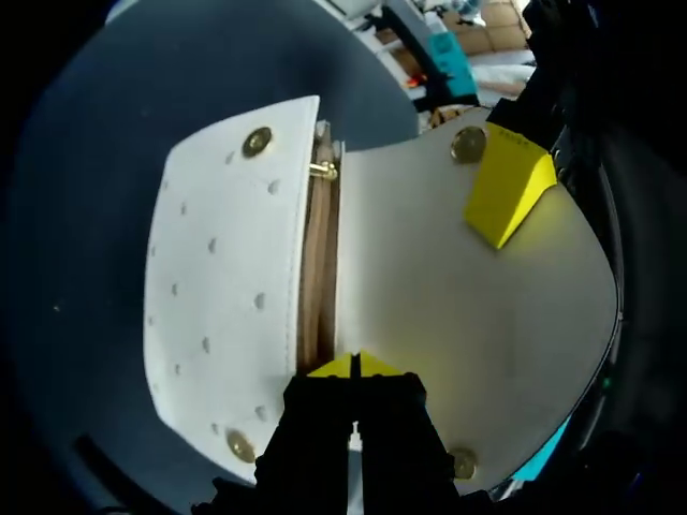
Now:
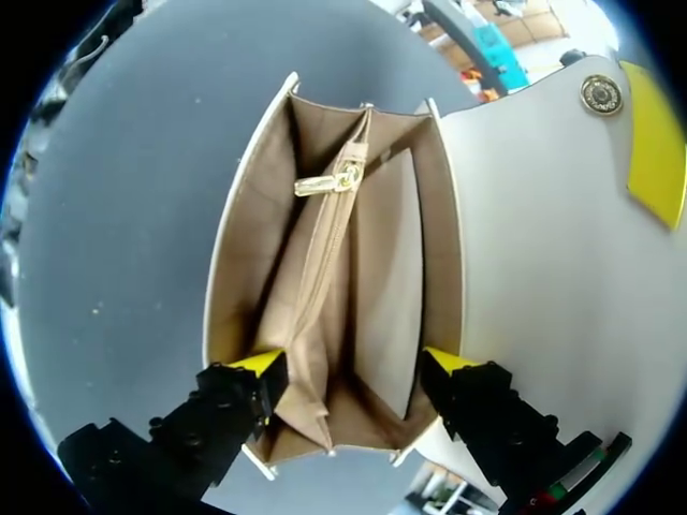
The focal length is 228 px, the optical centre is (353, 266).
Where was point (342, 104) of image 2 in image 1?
hidden
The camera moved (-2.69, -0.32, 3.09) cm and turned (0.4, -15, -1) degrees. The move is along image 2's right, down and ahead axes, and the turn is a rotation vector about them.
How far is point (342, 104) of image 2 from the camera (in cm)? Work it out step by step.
In image 1: hidden, so can't triangulate
Depth by eye: about 20.4 cm
